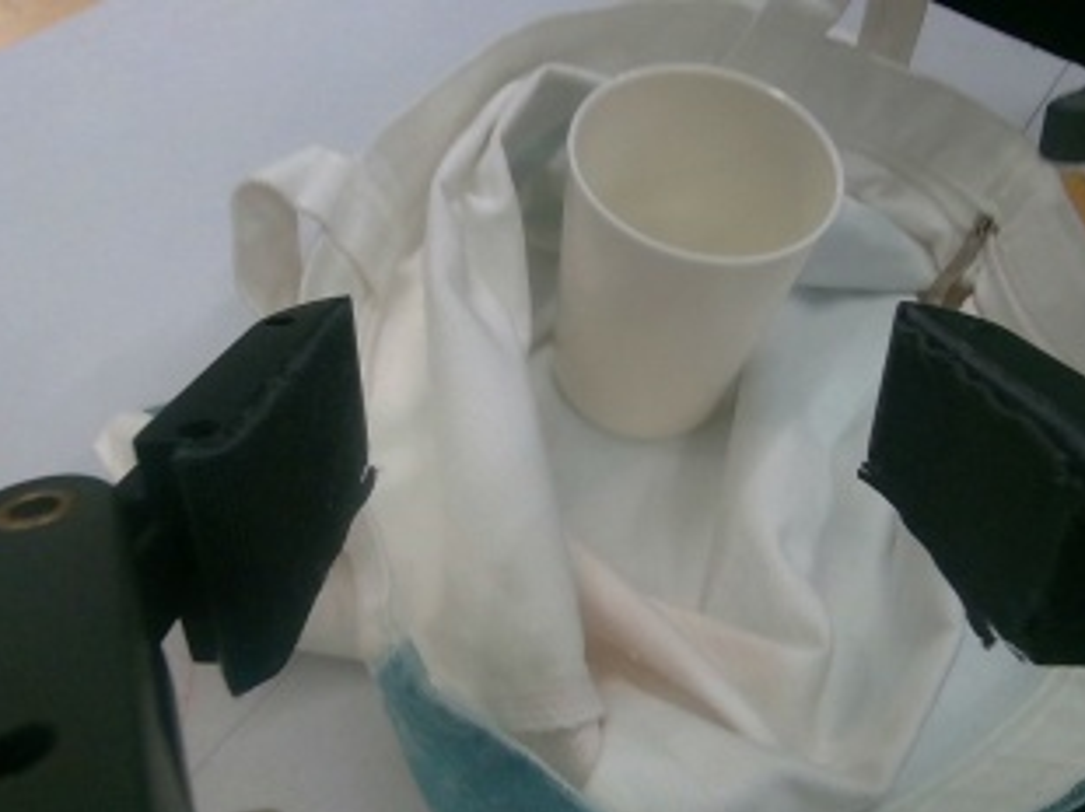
Turning the camera which way, right or left, would fail to move the cup toward the centre of the frame?
Left.
If the robot grabbed at the view's centre and missed the cup, on which side of the cup did that attempt land, left or right?
Left.
